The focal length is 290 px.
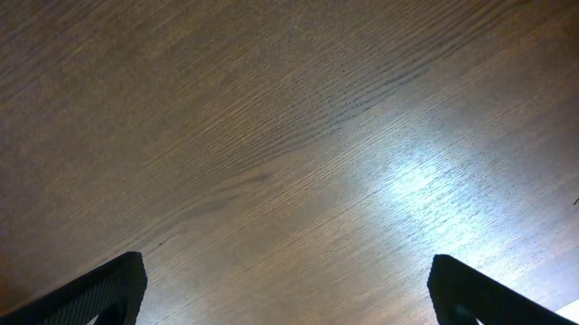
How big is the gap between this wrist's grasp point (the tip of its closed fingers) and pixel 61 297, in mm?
58

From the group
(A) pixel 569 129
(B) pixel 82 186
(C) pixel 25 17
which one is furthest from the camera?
(A) pixel 569 129

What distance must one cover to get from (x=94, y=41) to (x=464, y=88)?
1.014 ft

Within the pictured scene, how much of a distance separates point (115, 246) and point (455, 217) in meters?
0.344

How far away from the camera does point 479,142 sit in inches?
11.13

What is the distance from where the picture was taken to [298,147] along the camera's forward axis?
0.264 metres

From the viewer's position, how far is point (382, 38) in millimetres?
241

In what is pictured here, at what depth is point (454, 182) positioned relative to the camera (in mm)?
295

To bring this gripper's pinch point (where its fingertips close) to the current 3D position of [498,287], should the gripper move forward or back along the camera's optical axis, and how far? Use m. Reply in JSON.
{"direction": "back", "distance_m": 0.026}

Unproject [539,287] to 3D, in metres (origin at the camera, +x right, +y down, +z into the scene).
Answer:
(0.311, 0.156, 0.358)

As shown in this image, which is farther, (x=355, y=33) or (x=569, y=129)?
(x=569, y=129)

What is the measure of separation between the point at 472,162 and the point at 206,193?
26.0cm

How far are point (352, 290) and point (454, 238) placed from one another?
125mm

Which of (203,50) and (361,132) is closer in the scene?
(203,50)

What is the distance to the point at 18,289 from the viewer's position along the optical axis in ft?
0.918

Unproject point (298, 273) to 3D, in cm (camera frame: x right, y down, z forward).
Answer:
(1.3, 12.0, 31.1)

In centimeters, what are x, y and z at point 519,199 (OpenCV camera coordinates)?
(25.0, 4.1, 31.2)

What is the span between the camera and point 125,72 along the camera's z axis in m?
0.228

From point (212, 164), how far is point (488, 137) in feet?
0.865

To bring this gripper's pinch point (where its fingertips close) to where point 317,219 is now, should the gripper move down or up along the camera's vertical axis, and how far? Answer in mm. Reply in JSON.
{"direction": "down", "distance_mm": 23}

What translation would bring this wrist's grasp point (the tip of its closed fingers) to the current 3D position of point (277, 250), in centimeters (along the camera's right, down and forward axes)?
(-1.0, 5.6, 20.4)

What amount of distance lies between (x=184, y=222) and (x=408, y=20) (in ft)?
0.869

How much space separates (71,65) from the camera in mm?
222

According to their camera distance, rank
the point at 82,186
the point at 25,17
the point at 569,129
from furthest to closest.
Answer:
the point at 569,129, the point at 82,186, the point at 25,17

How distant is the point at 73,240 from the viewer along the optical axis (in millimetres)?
270

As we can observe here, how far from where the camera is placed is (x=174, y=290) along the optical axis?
0.300 m

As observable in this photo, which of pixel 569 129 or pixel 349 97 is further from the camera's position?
pixel 569 129
